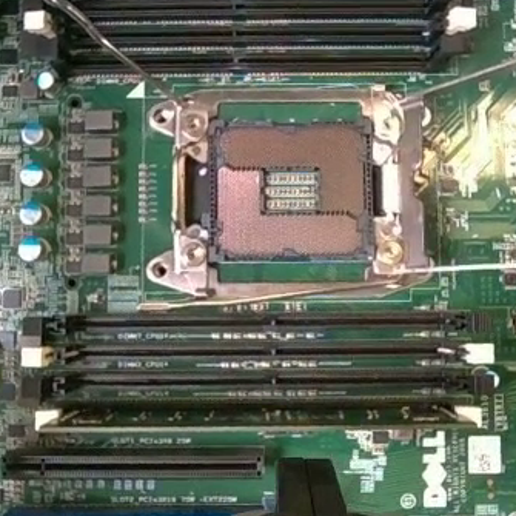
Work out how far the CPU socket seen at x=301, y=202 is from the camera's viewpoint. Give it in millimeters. 219 mm
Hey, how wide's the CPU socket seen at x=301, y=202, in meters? 0.085 m
